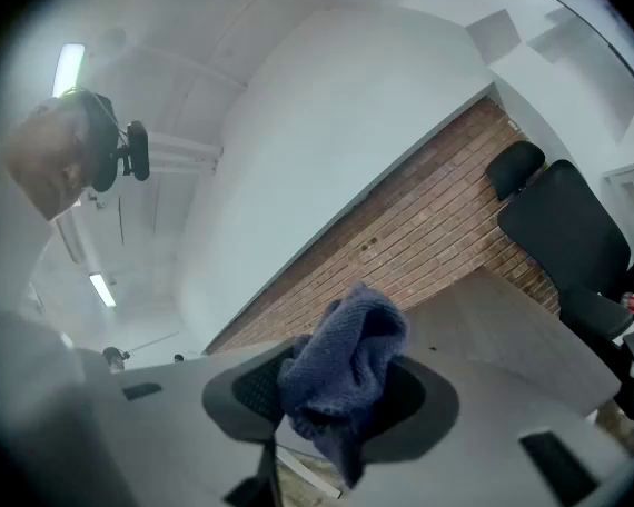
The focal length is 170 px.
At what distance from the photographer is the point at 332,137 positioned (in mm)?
822

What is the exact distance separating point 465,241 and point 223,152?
2.048 m

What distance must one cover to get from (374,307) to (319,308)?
3.884 ft

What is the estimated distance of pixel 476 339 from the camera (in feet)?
1.030

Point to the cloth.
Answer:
(344, 367)

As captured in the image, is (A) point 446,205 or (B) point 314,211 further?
(B) point 314,211

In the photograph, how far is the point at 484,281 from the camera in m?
0.492

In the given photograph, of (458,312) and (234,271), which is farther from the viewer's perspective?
(234,271)

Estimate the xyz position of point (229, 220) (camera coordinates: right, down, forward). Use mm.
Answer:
(-798, -300, 1442)

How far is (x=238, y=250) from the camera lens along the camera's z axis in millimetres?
1419

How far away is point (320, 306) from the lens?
118.6 centimetres

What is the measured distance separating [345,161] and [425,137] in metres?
0.412

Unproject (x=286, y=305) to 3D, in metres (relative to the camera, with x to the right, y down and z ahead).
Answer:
(-0.263, 0.438, 1.383)

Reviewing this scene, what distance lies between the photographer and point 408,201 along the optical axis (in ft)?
2.563

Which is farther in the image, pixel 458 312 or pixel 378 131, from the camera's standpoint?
pixel 378 131

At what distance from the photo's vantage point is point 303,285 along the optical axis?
1247 mm

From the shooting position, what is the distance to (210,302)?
1.986 metres

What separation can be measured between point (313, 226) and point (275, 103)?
1.009m
